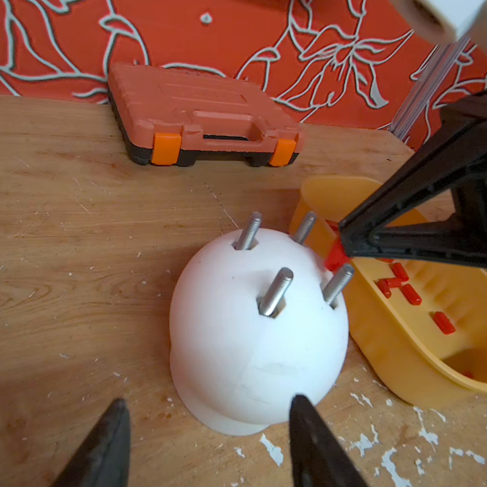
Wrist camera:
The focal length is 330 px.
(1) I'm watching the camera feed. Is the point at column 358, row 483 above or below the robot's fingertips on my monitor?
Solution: below
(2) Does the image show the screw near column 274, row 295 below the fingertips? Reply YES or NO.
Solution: NO
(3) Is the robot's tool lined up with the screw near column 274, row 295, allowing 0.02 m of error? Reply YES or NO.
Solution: NO
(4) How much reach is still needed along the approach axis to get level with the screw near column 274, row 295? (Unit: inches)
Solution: 2.8 in
